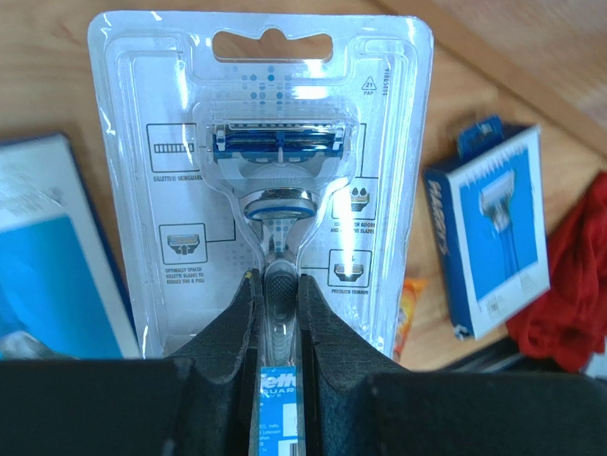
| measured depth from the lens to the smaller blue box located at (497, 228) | 16.1 inches |
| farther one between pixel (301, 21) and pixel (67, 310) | Pixel (67, 310) |
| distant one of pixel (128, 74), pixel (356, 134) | Pixel (356, 134) |
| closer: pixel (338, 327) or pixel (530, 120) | Pixel (338, 327) |
